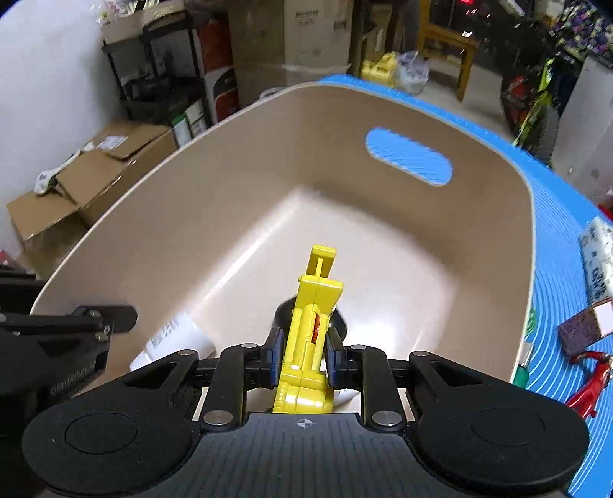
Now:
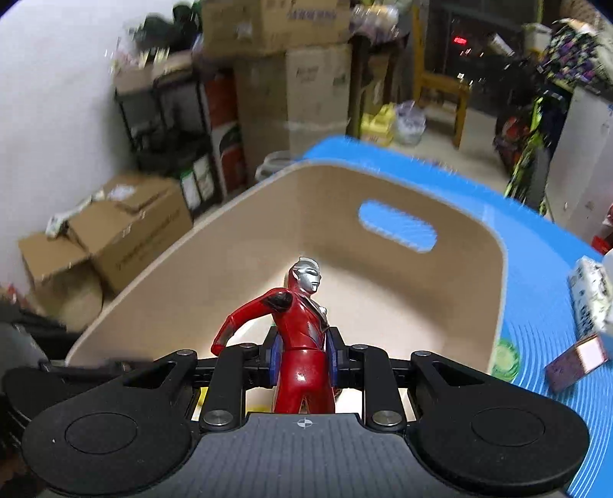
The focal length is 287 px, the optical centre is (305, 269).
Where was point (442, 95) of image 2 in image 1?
[446, 49]
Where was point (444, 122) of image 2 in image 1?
[448, 75]
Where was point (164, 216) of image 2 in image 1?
[155, 163]
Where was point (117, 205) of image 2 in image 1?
[105, 154]
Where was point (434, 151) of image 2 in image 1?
[437, 101]
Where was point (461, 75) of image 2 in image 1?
[466, 33]
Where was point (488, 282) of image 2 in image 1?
[513, 222]
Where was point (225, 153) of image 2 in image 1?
[219, 98]
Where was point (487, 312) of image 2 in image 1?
[515, 253]
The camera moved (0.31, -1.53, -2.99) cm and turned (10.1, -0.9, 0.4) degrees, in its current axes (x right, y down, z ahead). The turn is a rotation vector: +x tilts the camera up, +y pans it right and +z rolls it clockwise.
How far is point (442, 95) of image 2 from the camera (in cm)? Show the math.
Match in image 1: (446, 49)
Lens distortion: too large to triangulate
Estimated depth ≈ 160.2 cm
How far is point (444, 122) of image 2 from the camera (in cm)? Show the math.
Match in image 1: (448, 75)
Lens distortion: too large to triangulate
Estimated depth ≈ 189.3 cm
